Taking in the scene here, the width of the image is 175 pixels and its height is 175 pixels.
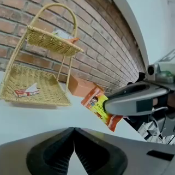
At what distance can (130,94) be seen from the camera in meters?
0.131

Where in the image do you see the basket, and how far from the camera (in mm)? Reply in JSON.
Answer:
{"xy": [35, 89], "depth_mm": 258}

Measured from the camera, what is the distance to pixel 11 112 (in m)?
0.160

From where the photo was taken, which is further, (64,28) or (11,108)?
(64,28)

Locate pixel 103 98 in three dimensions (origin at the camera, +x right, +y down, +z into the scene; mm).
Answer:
(28, 20, 148)

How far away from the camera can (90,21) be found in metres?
0.440

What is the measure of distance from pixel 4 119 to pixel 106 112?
0.782 feet

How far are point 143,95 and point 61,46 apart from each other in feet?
0.671

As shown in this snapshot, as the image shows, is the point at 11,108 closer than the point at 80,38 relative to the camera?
Yes

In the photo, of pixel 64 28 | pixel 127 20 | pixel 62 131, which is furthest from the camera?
pixel 127 20

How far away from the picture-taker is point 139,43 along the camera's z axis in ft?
2.681

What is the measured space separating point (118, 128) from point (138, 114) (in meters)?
0.324

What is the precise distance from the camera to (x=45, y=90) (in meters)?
0.322

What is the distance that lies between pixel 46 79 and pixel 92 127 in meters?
0.324

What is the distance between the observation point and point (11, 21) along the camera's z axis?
20.4 cm

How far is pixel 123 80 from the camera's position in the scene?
1181 millimetres

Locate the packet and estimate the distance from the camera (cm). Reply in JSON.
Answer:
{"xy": [100, 105], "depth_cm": 14.6}

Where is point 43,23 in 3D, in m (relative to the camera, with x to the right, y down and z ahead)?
(-0.195, -0.315, 0.299)

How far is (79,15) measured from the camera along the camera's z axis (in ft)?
1.257
